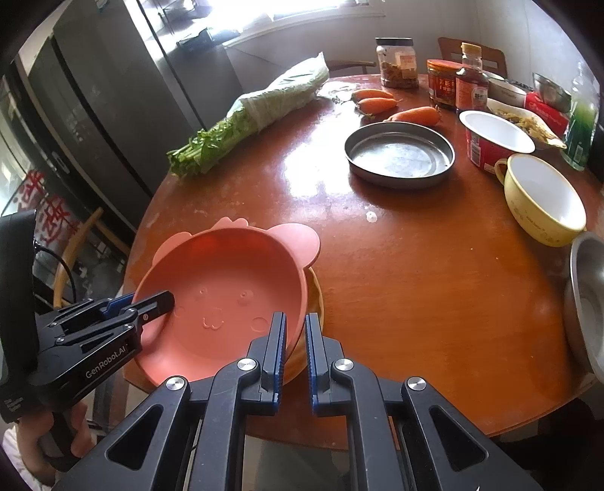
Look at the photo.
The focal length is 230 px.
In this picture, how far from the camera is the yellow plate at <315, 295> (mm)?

148 millimetres.

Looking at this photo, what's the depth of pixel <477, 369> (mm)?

113 millimetres.

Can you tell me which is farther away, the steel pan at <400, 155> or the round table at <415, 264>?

The steel pan.

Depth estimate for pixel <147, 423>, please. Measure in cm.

5 centimetres.

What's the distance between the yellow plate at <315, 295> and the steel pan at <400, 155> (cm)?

22 centimetres.

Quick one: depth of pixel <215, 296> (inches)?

7 inches.

